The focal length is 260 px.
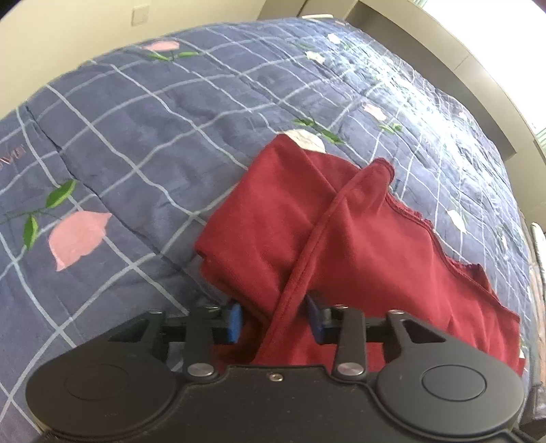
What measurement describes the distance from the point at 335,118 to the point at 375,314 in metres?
0.250

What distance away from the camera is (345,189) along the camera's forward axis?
199mm

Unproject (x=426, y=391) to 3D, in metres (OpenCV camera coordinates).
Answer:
(0.037, 0.038, 0.046)

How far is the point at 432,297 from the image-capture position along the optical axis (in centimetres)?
19.2

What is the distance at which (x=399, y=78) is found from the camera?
58.9 centimetres

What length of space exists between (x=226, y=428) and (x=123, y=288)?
122 millimetres

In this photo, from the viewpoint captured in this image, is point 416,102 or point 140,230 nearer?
point 140,230

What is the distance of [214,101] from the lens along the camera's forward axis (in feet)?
0.745

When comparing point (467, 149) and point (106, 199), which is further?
point (467, 149)

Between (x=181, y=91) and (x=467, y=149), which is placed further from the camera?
(x=467, y=149)

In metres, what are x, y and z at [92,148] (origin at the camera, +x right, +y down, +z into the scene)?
(-0.147, -0.070, 0.157)

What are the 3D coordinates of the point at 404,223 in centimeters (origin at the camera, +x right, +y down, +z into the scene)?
(13.0, -1.3, 23.8)

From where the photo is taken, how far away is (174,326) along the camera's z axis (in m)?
0.086

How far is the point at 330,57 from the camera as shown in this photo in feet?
1.372

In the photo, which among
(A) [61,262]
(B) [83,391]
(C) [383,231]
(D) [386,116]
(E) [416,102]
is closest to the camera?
(B) [83,391]

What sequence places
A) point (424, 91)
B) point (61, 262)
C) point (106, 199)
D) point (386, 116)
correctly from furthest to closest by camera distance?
point (424, 91) → point (386, 116) → point (106, 199) → point (61, 262)

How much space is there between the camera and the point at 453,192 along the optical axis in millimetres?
388

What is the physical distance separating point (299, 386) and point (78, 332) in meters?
0.134

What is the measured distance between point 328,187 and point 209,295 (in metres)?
0.121

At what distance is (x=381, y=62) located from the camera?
1.941 ft

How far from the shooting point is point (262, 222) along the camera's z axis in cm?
16.1

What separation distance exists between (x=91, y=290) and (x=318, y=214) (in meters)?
0.163

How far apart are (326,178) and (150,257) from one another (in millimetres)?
150
